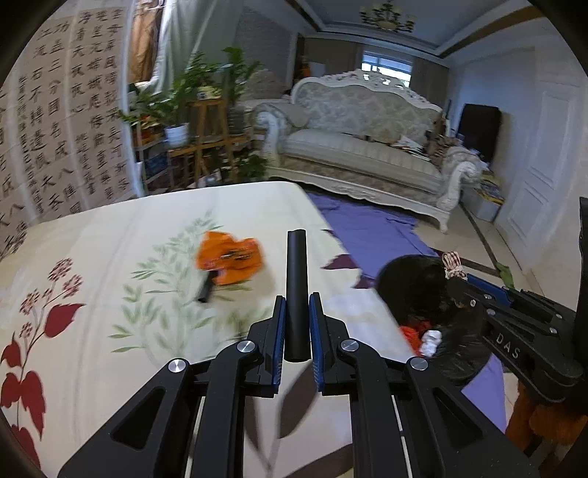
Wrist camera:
If the wrist camera were aimed at the long black tube near <296, 290>, which way should it pan to aim at the short black tube near <205, 291>, right or left? -> Left
Switching sharp focus from the crumpled orange wrapper to the long black tube near <296, 290>, should the focus distance move farther or nearer? -> Nearer
Listing them left to right as the camera sees them, which should I name first, the long black tube near <296, 290> or the short black tube near <205, 291>? -> The short black tube
